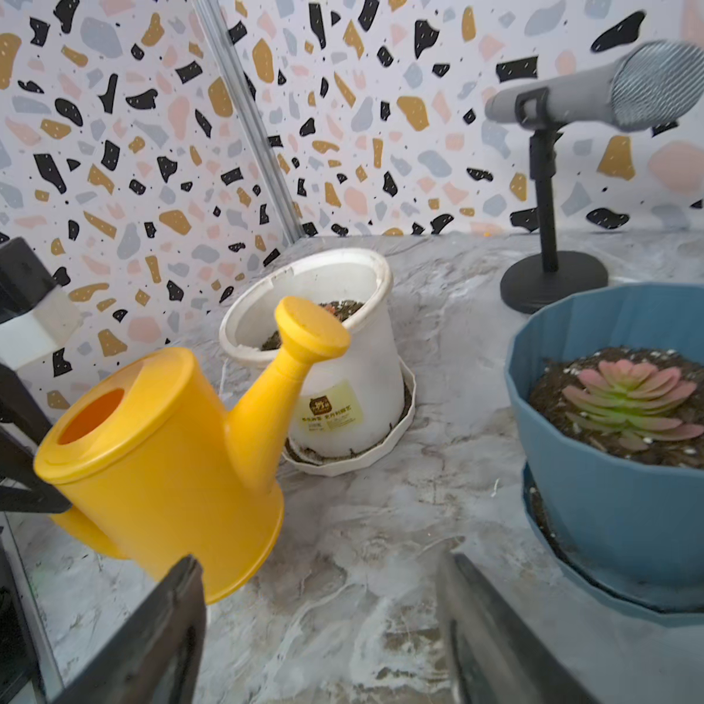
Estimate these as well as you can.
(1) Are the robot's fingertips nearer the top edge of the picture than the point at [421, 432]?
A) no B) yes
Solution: A
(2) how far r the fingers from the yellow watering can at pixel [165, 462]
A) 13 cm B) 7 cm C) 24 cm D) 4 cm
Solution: A
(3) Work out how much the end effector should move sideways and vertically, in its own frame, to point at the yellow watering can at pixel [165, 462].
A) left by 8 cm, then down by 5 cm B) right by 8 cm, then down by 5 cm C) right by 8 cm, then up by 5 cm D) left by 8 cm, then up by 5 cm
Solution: A
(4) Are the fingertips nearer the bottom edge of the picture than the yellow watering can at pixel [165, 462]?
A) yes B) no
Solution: A
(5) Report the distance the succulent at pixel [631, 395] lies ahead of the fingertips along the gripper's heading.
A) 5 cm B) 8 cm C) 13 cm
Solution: C
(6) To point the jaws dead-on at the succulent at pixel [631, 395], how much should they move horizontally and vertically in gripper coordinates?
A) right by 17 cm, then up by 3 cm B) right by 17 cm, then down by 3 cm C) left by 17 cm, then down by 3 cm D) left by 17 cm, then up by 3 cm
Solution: B
